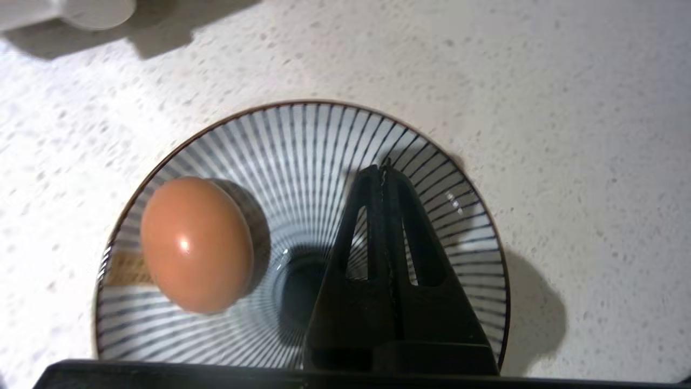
[request] For my lab report, what is the width of the egg at pixel (197, 244)?
[reply] 0.043 m
[request] How do the egg at pixel (197, 244) and the striped plate at pixel (459, 178) compare, which is closer to the camera?
[reply] The egg
